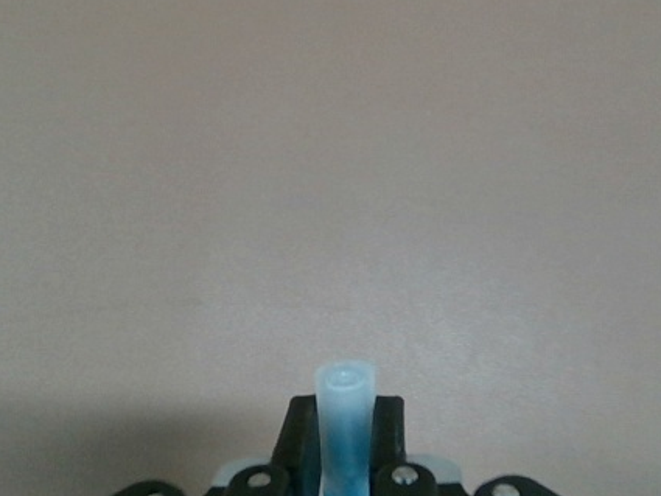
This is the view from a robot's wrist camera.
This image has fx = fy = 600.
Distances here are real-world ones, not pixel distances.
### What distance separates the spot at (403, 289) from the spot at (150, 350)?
about 133 millimeters

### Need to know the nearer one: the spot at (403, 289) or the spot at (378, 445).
the spot at (378, 445)

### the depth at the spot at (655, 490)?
about 315 millimeters

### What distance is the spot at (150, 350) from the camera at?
about 312 millimeters

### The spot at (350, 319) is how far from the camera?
about 323 millimeters

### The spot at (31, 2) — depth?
about 347 millimeters

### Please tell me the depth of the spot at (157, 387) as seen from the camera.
about 309 millimeters

